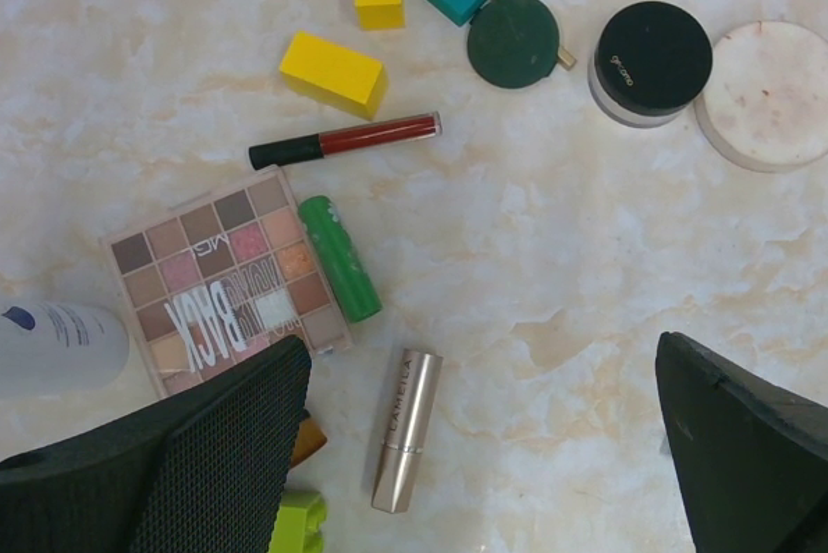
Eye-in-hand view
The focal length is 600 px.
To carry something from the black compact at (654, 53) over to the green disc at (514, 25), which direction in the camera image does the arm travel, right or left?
left
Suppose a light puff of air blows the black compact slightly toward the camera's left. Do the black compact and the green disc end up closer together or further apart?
closer together
